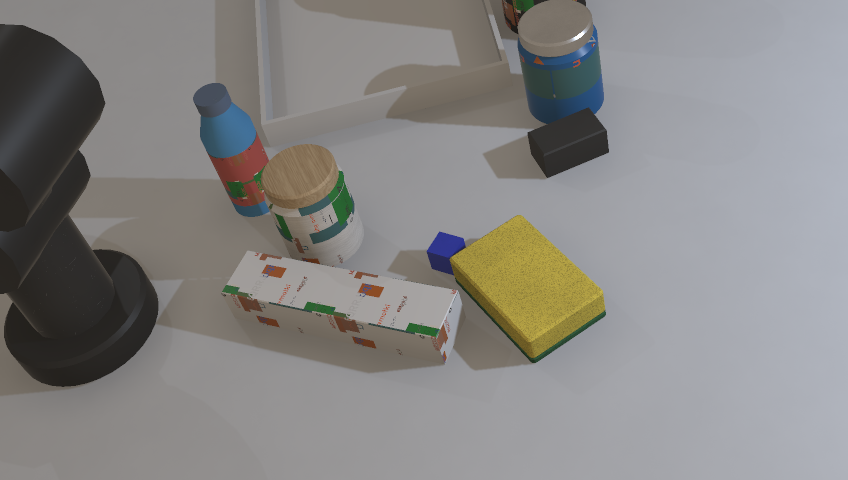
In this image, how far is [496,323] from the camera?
85.9 cm

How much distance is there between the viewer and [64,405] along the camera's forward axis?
901mm

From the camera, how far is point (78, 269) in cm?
87.3

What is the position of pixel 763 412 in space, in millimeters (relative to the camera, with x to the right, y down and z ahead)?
(241, 122, 765)

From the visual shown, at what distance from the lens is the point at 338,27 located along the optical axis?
116.8cm

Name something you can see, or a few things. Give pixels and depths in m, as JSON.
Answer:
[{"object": "box", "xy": [346, 306], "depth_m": 0.860}]

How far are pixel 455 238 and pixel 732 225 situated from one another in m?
0.23

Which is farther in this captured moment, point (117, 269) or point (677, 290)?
point (117, 269)

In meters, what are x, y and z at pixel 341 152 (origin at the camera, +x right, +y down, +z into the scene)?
(-0.079, -0.084, 1.038)

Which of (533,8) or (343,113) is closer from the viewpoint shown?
(533,8)

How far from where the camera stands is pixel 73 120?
0.75 meters

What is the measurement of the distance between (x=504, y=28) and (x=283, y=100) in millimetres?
239

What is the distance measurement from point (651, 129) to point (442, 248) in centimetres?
23.0

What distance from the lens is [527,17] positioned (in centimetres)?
95.6

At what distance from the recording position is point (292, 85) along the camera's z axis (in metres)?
1.12

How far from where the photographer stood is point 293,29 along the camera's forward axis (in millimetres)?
1182

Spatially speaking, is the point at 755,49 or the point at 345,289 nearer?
the point at 345,289

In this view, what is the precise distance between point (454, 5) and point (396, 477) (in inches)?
22.00
